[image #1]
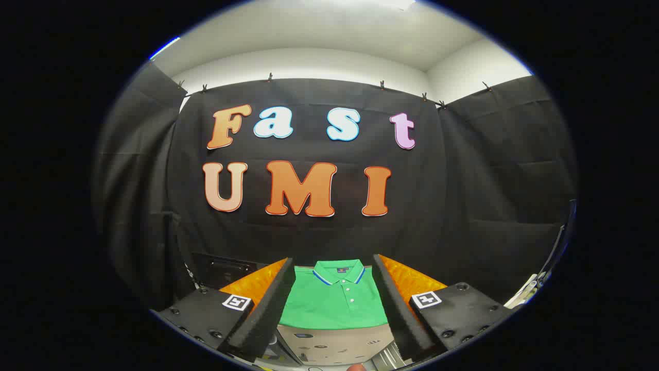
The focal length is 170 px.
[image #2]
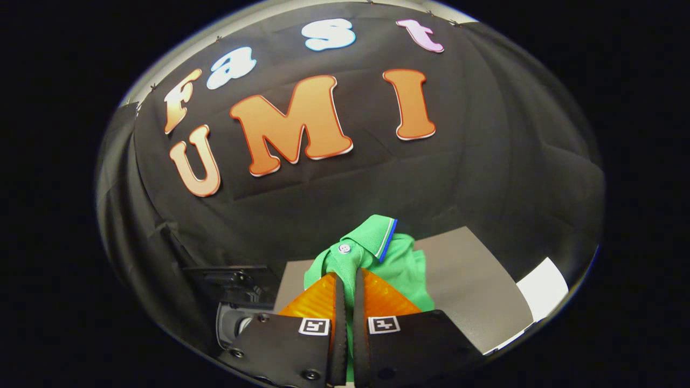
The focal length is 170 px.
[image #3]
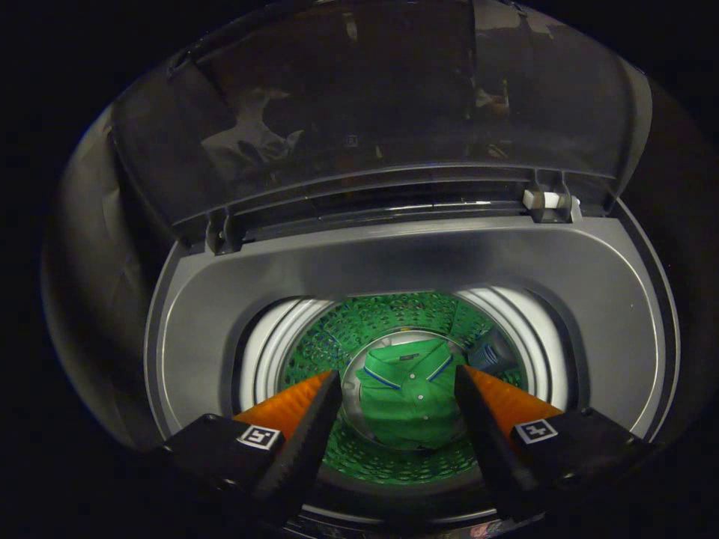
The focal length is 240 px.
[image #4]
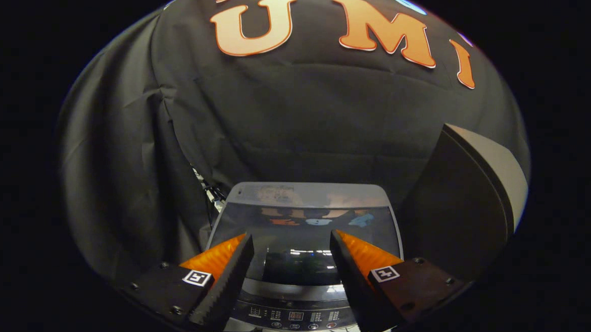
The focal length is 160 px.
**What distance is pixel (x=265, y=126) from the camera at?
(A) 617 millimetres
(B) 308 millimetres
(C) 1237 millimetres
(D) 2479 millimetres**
A

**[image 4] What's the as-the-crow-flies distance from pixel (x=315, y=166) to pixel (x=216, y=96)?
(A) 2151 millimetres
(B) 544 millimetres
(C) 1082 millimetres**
B

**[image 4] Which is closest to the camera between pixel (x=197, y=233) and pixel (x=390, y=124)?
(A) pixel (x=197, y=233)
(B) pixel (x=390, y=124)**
B

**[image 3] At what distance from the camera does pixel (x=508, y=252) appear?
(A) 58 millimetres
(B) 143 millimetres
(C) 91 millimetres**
B

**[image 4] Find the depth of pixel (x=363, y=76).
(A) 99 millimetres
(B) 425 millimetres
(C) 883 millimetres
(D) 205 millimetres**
B

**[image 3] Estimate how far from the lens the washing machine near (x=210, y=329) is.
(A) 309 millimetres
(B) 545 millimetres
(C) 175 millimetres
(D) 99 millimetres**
C

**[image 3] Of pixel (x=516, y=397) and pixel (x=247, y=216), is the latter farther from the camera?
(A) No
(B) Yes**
B

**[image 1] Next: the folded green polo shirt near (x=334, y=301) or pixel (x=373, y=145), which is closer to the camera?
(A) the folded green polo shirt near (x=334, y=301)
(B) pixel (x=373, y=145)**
A

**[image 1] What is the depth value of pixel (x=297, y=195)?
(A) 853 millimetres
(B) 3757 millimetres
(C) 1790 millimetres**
A

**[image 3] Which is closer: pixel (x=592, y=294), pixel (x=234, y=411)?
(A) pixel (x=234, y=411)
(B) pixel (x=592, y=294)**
B

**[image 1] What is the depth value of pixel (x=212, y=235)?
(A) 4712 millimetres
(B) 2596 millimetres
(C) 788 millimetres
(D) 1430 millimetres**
C

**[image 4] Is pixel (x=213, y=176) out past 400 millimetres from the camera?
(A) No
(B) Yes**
B

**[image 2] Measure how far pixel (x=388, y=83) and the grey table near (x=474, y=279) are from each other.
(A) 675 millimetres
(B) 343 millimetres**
A

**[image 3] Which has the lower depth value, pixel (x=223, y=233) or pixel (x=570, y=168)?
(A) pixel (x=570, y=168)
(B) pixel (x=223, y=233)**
A

